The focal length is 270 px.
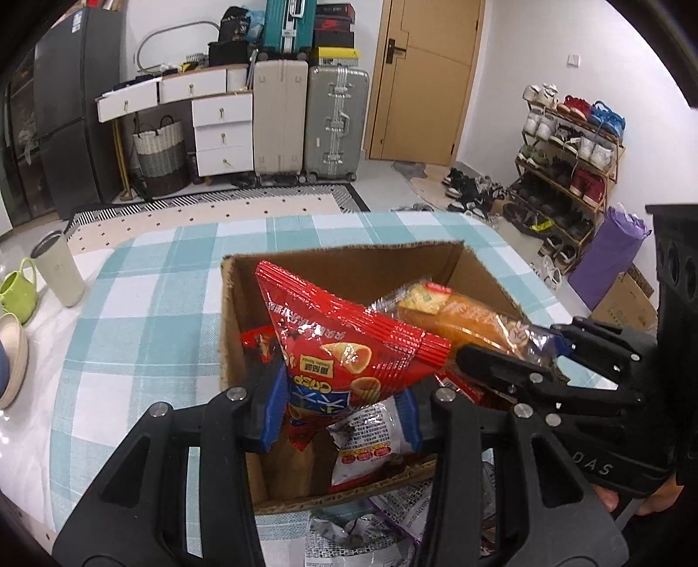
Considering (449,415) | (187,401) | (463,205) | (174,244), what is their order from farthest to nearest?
(463,205) → (174,244) → (187,401) → (449,415)

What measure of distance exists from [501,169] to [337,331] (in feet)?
10.818

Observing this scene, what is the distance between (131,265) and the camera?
1.266 ft

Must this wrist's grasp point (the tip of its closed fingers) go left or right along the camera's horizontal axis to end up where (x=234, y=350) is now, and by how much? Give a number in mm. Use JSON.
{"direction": "left", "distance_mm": 83}

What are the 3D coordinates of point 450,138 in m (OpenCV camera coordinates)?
(1.415, -1.777, 3.003)

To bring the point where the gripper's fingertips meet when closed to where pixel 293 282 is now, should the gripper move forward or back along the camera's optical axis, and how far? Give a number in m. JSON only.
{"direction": "back", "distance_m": 0.020}

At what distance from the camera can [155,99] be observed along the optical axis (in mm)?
1248

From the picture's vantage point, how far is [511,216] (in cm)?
134.7

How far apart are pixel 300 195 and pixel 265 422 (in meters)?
1.826

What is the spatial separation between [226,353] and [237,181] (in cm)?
201.5

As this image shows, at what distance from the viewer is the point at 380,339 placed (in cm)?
9.2

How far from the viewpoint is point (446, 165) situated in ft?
10.639

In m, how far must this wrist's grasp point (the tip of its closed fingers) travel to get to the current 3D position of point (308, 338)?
0.037

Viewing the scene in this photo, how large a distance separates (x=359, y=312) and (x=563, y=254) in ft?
7.705

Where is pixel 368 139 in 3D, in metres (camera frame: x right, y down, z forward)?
(0.293, -1.540, 2.809)

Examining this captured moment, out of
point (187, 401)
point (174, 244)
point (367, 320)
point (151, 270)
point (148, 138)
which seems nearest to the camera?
point (367, 320)

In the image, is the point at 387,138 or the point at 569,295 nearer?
the point at 569,295

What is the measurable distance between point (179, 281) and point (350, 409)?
0.386m

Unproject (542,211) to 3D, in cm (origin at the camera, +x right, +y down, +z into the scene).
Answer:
(167.8, -51.8, 174.8)

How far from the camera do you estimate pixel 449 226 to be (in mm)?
502

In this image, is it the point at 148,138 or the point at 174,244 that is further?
the point at 148,138

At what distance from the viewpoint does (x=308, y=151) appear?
1.823m

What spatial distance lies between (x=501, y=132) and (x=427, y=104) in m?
0.951

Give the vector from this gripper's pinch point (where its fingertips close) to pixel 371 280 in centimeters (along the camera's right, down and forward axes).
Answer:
(3.1, -2.7, 15.2)

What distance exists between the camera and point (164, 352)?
0.280 m

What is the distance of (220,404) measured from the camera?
2.74 inches

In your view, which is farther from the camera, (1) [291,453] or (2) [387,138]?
(2) [387,138]
